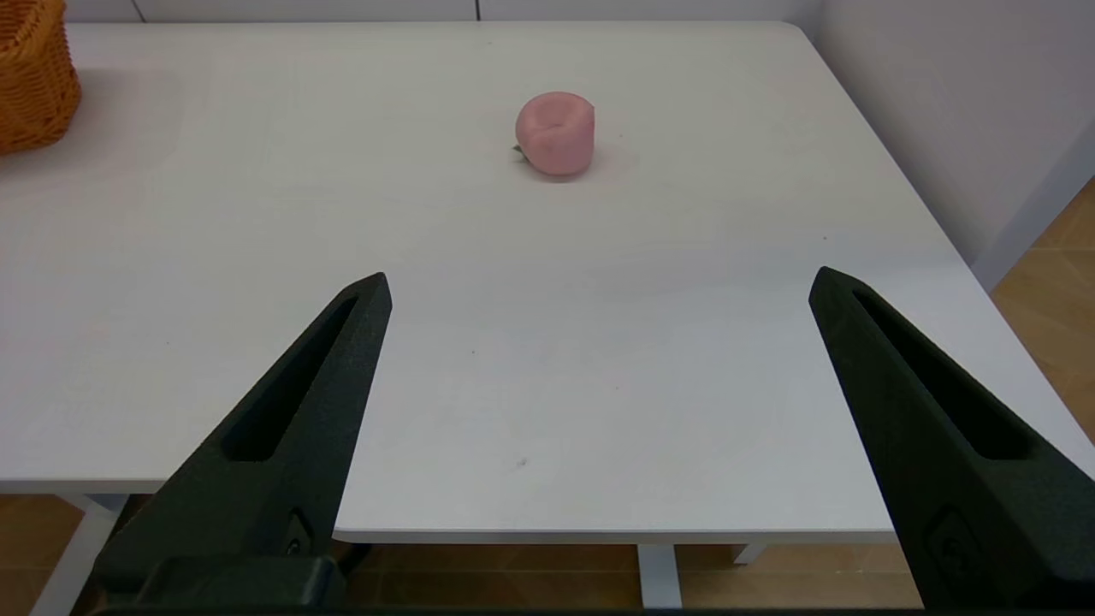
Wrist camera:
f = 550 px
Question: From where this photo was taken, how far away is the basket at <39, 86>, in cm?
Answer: The camera is 44.2cm from the basket at <39, 86>.

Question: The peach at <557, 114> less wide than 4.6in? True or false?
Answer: True.

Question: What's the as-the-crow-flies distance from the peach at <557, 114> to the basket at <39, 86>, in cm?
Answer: Just about 41.6cm.

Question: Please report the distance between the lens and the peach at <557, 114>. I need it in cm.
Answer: I'd estimate 42.1cm.

